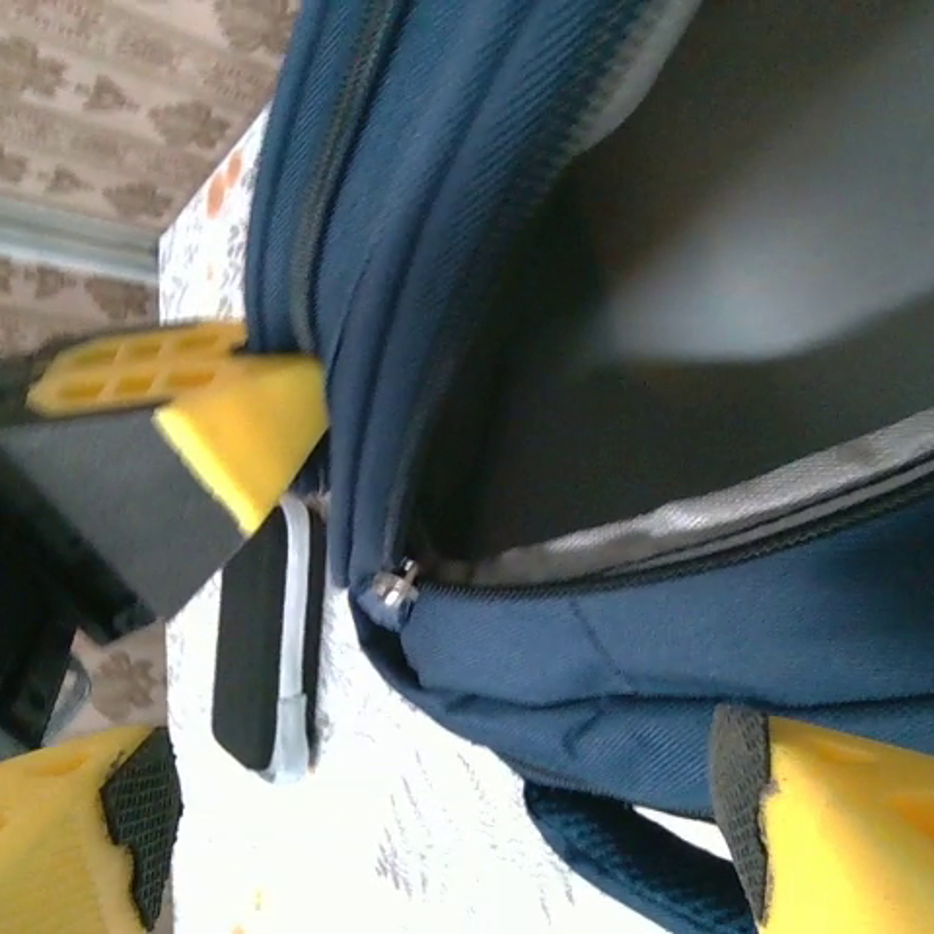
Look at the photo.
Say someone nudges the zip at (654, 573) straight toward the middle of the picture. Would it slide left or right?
Left.
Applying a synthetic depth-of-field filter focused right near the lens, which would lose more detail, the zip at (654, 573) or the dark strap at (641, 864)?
The dark strap.
